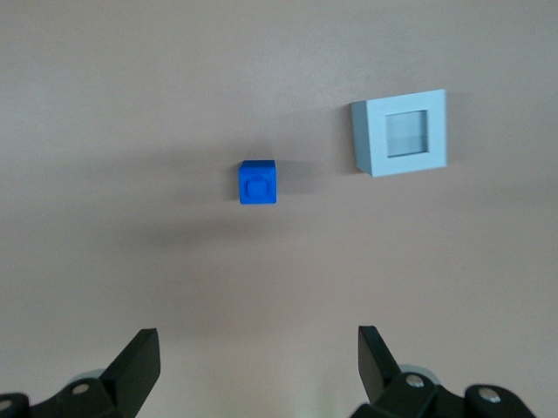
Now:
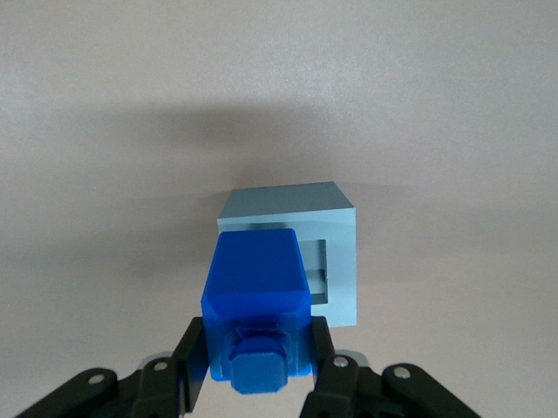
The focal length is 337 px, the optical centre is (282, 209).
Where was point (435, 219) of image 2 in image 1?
[484, 116]
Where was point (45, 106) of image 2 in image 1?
[239, 53]
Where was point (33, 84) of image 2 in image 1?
[232, 40]
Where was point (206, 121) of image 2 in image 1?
[337, 57]
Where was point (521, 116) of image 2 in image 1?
[538, 40]
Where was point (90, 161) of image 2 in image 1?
[263, 88]
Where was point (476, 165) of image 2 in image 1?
[509, 76]
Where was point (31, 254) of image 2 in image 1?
[221, 155]
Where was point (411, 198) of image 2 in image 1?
[467, 101]
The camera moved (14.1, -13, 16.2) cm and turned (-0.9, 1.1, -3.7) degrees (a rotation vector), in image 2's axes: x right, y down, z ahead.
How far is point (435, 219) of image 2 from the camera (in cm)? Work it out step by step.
Same point in image 1: (484, 116)
Lens distortion: small
With the camera's turn undone = (484, 116) rotated by (0.9, -1.1, 3.7) degrees = (482, 124)
Disparity in y = 124 - 219 = -95 px
Pixels from centre = 124 - 209 = -85 px
Depth = (focal length · move down - pixels from centre · move ahead) / disparity = (337 · (-13) - (-85) · 16.2) / (-95) = (-4381 - (-1377)) / (-95) = -3004 / (-95) = 31.6 cm
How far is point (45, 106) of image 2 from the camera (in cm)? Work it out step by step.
Same point in image 1: (239, 53)
Lens distortion: small
With the camera's turn undone = (239, 53) rotated by (0.9, -1.1, 3.7) degrees = (243, 43)
Disparity in x = 243 - 45 = 198 px
Pixels from centre = 243 - 282 = -39 px
Depth = (focal length · move right - pixels from centre · move ahead) / disparity = (337 · 14.1 - (-39) · 16.2) / 198 = (4751.7 - (-631.8)) / 198 = 5383.5 / 198 = 27.2 cm
